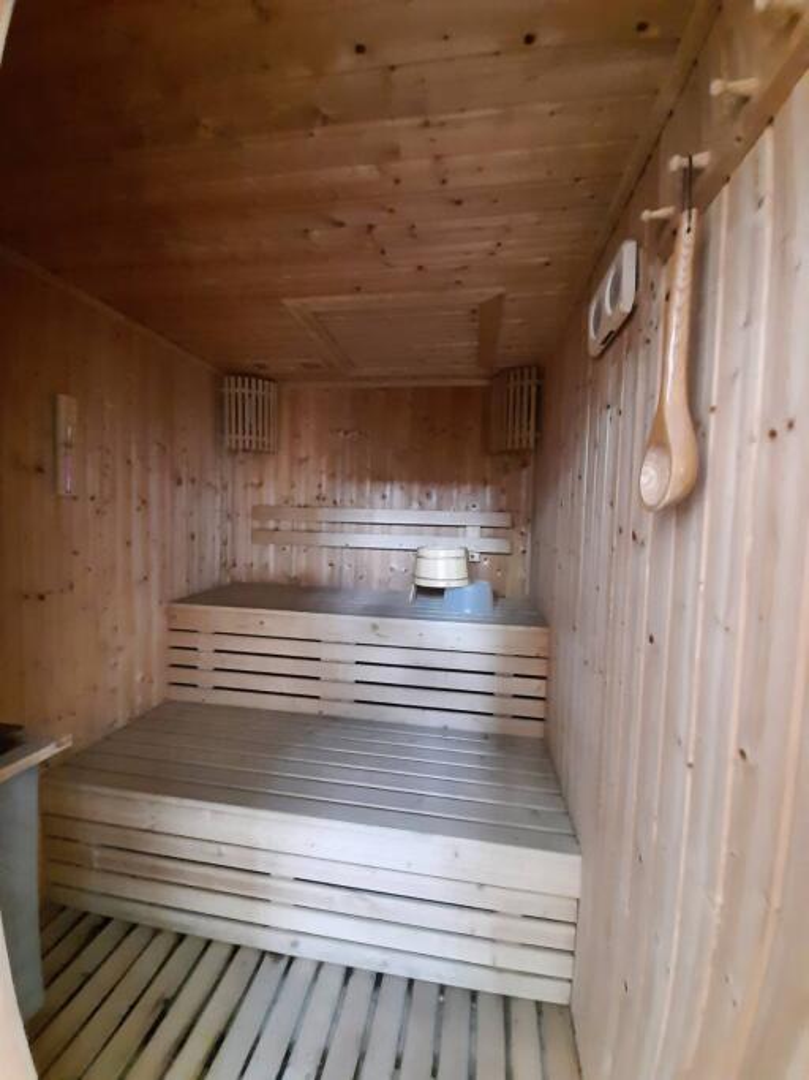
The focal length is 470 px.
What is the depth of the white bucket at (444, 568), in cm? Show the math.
Endpoints: (413, 568), (468, 568)
True size ≈ 29.4 cm
Apparent size = 468 - 413 = 55 px
Distance from the camera = focal length · true size / apparent size = 470 · 29.4 / 55 = 251.2 cm
